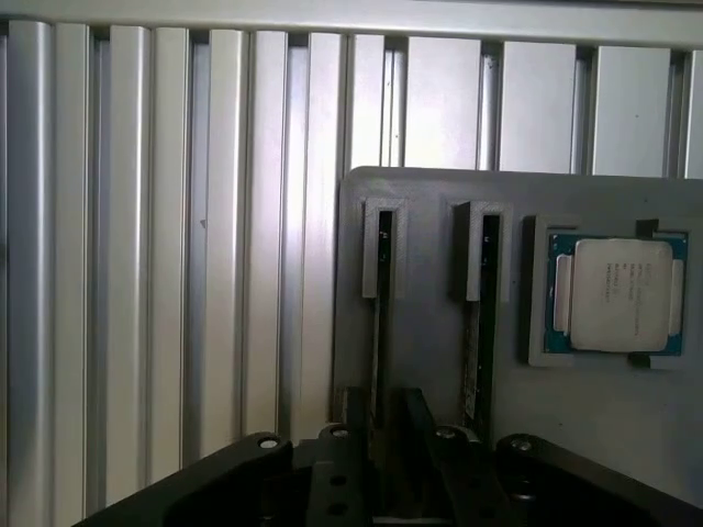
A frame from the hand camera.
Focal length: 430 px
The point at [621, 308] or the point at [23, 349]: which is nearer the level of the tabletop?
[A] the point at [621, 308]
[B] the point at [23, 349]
[B] the point at [23, 349]
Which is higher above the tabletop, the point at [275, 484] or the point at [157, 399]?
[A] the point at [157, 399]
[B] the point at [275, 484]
[B] the point at [275, 484]
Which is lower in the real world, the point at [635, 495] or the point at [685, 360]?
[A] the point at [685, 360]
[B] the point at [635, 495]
[A] the point at [685, 360]
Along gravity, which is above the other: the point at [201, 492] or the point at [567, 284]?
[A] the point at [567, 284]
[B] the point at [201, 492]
[B] the point at [201, 492]
